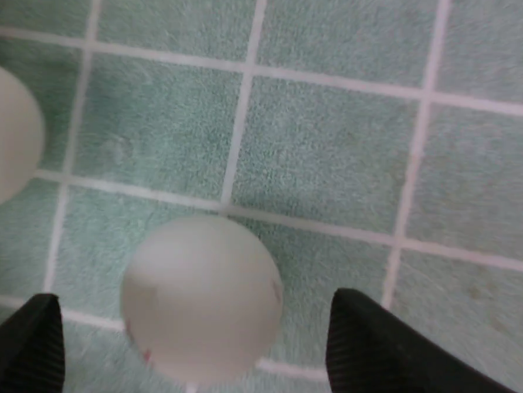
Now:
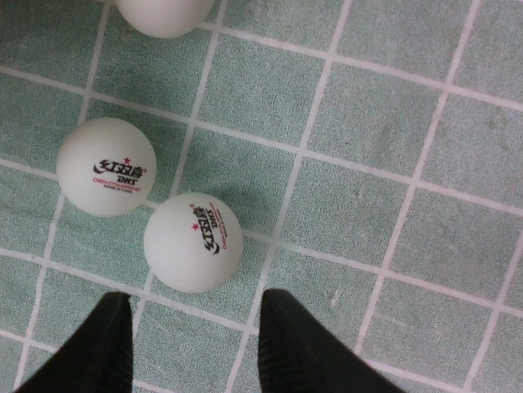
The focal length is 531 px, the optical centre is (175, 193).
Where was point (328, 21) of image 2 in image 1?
[215, 159]
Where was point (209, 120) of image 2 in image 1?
[67, 305]
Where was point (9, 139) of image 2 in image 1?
out of view
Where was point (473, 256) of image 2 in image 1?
out of view
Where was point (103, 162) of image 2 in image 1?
out of view
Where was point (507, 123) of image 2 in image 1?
[494, 289]
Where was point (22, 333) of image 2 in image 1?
out of view
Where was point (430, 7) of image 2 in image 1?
[356, 131]
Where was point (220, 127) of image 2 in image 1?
[83, 314]
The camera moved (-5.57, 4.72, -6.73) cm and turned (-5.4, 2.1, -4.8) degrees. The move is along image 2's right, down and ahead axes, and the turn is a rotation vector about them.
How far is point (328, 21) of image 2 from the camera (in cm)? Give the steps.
Same point in image 1: (215, 159)
Lens distortion: small
Without the rotation = (215, 159) rotated by (5.4, -2.1, 4.8) degrees = (201, 111)
Disparity in x = 201 − 328 = -127 px
Pixels from centre = 201 − 175 = 26 px
Depth = (focal length × move right − pixels from centre × move ahead) ÷ disparity = (531 × (-5.57) − 26 × (-6.73)) ÷ (-127) = (-2957.67 − (-174.98)) ÷ (-127) = -2782.69 ÷ (-127) = 21.9 cm
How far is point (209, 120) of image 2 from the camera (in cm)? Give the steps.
Same point in image 1: (67, 305)
Lens distortion: small
Without the rotation = (67, 305) rotated by (5.4, -2.1, 4.8) degrees = (41, 244)
Disparity in x = 41 − 209 = -168 px
Pixels from centre = 41 − 175 = -134 px
Depth = (focal length × move right − pixels from centre × move ahead) ÷ disparity = (531 × (-5.57) − (-134) × (-6.73)) ÷ (-168) = (-2957.67 − 901.82) ÷ (-168) = -3859.49 ÷ (-168) = 23.0 cm
